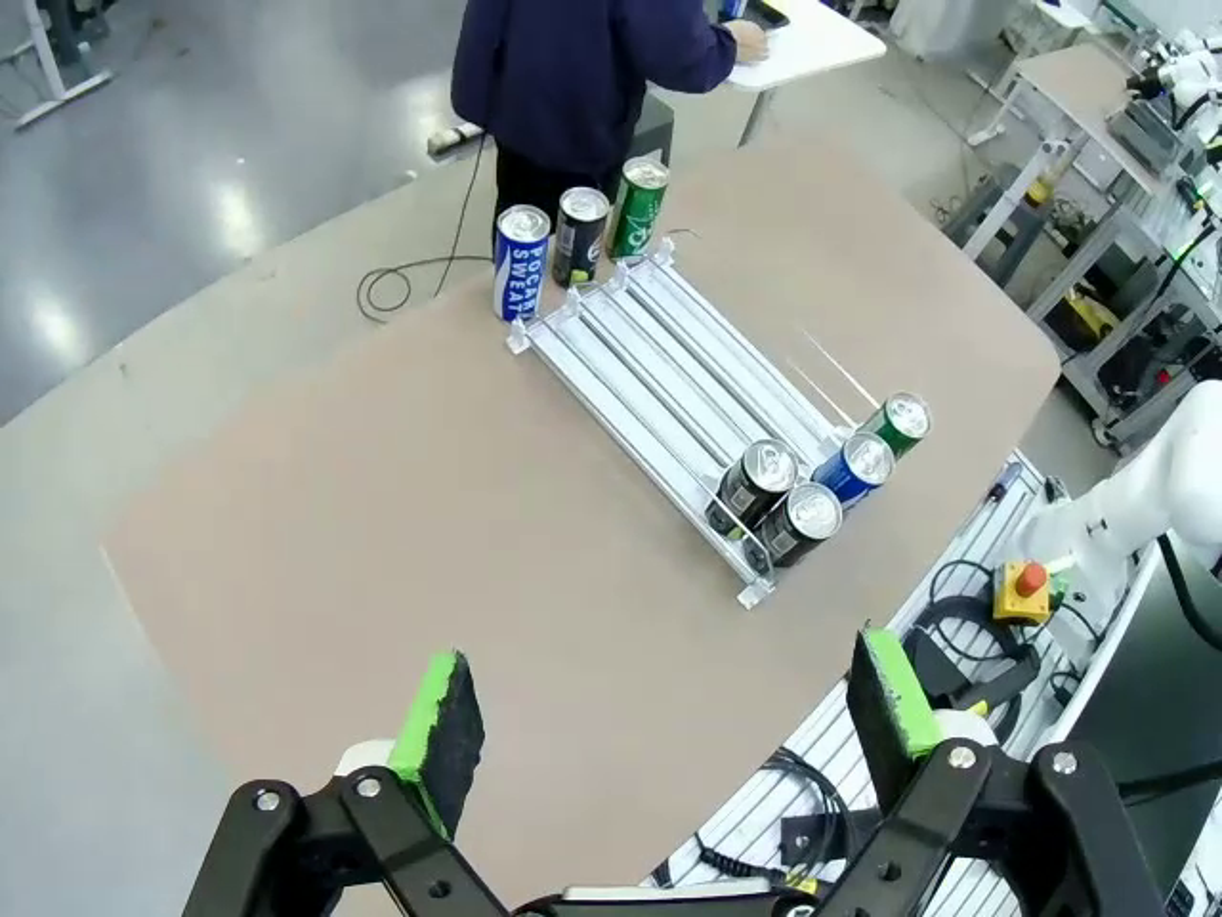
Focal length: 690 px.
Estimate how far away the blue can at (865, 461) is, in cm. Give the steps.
Real size ≈ 6.5 cm
Endpoints: (833, 492), (885, 443)
Apparent size = sqrt((885 - 833)^2 + (492 - 443)^2) = 71 px
Distance = focal length * real size / apparent size = 690 * 6.5 / 71 = 63.2 cm
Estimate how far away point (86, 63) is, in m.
2.000
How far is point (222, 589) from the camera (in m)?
0.573
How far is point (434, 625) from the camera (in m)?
0.601
